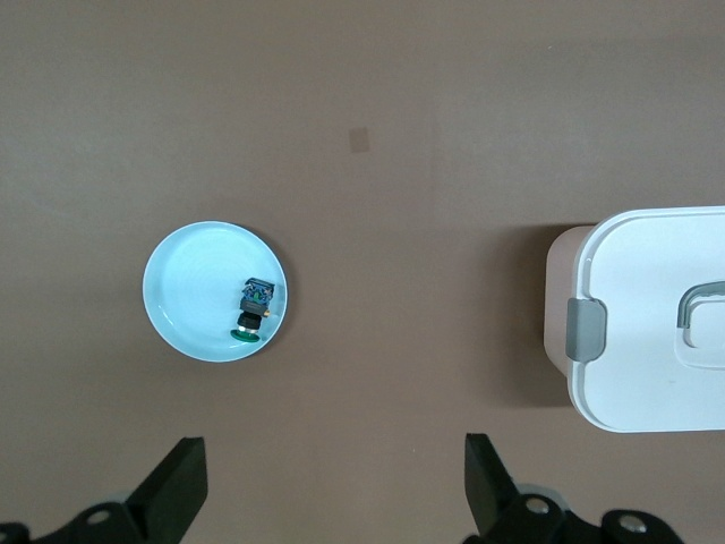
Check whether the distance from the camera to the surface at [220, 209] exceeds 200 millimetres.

yep

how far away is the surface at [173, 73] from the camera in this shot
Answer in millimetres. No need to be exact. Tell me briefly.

Roughly 540 millimetres.

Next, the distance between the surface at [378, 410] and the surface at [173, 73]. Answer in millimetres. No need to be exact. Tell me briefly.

About 513 millimetres, straight-line.

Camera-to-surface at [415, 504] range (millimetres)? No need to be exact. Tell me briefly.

Depth: 634 millimetres.

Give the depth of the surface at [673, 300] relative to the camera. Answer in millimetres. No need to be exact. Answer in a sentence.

I'd estimate 435 millimetres.

